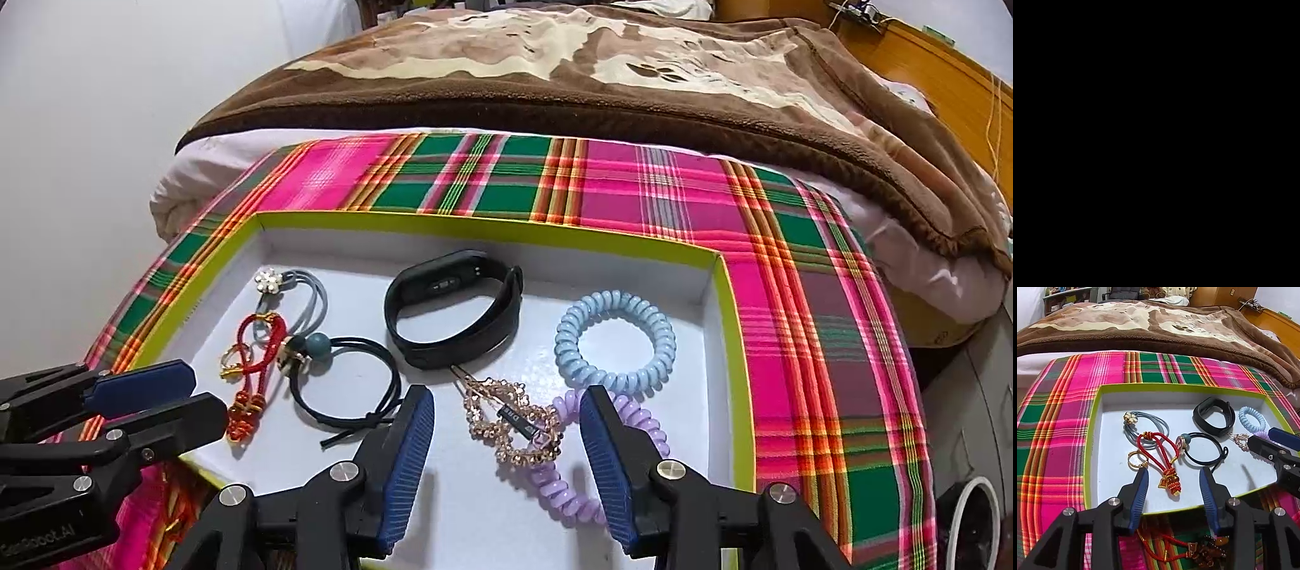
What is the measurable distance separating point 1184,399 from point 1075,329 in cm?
61.5

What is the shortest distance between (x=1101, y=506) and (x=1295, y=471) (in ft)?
0.461

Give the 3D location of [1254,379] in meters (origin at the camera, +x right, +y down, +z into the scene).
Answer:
(0.237, -0.124, 0.328)

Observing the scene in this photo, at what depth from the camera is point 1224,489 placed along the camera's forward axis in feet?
0.273

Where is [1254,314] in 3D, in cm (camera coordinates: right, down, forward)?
(107.2, -134.4, 122.2)

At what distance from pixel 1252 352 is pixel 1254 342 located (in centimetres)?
62.9

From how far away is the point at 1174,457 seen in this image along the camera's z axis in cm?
16.4

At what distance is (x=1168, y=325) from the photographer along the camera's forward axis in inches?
28.25

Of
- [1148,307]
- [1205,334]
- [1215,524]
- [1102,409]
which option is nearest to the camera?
[1215,524]

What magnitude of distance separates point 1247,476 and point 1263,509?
0.158ft

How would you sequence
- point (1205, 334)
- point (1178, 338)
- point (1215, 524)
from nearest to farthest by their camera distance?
point (1215, 524)
point (1178, 338)
point (1205, 334)

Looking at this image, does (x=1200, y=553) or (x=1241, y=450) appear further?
(x=1241, y=450)

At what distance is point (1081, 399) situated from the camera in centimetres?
20.9

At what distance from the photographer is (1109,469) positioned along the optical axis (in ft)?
0.497

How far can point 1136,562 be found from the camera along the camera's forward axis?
9.8 cm

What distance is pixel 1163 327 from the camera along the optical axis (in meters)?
0.689

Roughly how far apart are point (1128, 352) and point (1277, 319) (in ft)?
5.588

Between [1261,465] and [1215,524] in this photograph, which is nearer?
[1215,524]

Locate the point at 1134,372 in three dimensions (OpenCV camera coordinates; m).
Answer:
(-0.044, -0.099, 0.266)

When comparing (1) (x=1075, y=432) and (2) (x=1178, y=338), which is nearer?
(1) (x=1075, y=432)

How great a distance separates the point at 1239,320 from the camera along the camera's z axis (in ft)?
3.502

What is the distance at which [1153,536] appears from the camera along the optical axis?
0.116 meters

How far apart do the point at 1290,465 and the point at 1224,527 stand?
0.296ft
